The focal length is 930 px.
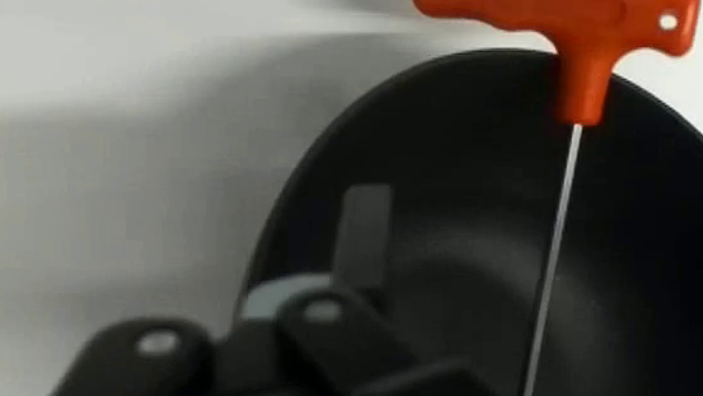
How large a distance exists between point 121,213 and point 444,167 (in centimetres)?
8.6

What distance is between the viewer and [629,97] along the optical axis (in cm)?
25.2

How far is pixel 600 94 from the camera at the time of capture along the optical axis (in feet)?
0.801

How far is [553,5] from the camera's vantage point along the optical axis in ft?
0.781

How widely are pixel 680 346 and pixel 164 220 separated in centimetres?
15.6

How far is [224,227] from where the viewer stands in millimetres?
249

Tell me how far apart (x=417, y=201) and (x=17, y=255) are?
103 mm

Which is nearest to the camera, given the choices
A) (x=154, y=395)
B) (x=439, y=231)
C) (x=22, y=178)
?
(x=154, y=395)

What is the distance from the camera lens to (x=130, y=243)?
23.9cm

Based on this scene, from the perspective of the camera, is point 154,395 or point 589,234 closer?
point 154,395

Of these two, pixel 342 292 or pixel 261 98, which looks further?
pixel 261 98

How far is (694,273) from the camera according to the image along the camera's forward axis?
273 mm

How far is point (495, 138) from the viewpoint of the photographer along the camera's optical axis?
0.260 metres

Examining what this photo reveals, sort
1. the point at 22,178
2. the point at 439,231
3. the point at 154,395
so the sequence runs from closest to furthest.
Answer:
the point at 154,395 < the point at 22,178 < the point at 439,231

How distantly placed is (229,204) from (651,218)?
0.124 m

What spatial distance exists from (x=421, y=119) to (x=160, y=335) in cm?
14.0

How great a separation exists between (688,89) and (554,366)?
11.4cm

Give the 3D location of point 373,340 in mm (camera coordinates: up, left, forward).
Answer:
(-16, -3, 106)

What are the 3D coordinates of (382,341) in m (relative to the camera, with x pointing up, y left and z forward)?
(-0.016, -0.004, 0.105)

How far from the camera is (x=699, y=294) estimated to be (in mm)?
273

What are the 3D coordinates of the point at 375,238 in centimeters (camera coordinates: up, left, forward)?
(-0.6, -0.4, 13.4)

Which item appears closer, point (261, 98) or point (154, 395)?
point (154, 395)

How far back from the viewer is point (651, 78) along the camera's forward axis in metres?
0.319
